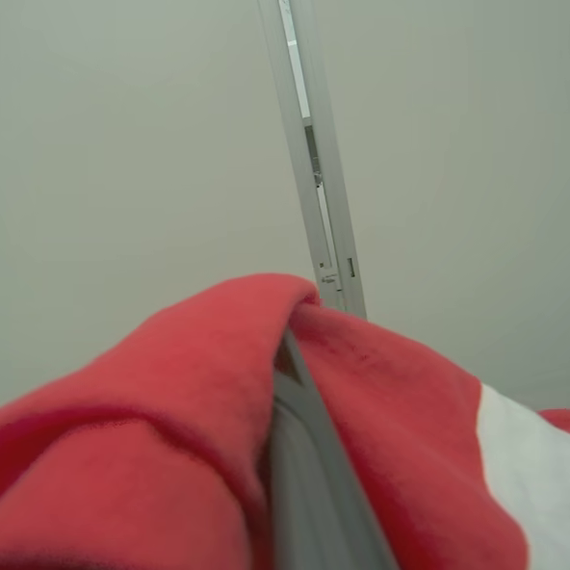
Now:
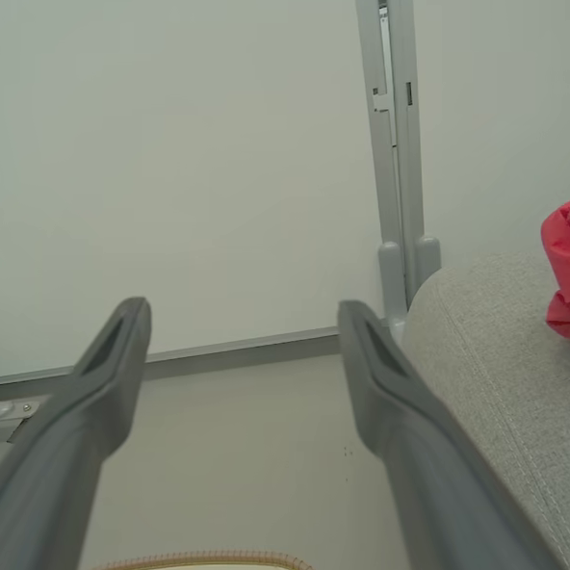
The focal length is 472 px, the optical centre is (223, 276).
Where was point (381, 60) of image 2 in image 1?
[324, 236]
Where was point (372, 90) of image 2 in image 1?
[318, 264]
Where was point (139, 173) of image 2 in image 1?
[106, 336]
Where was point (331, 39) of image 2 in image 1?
[279, 220]
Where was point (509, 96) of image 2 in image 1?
[439, 264]
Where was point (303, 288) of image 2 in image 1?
hidden
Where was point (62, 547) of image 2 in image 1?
on the gripper
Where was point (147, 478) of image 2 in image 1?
out of view
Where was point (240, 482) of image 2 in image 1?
out of view
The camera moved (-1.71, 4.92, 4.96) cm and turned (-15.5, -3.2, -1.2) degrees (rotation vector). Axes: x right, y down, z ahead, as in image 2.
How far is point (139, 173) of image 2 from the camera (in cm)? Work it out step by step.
In image 1: (106, 336)
Lens distortion: small
Without the rotation = (106, 336) rotated by (15.5, 3.2, 1.2) degrees = (134, 205)
Disparity in y = 205 - 173 = 32 px
Pixels from centre = 205 - 276 = -71 px
Depth = (focal length * move down - pixels from centre * move ahead) / disparity = (472 * 4.92 - (-71) * 4.96) / 32 = (2322.24 - (-352.16)) / 32 = 2674.4 / 32 = 83.6 cm
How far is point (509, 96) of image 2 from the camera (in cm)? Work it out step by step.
In image 1: (439, 264)
Lens distortion: too large to triangulate
Depth by eye ~ 71.4 cm
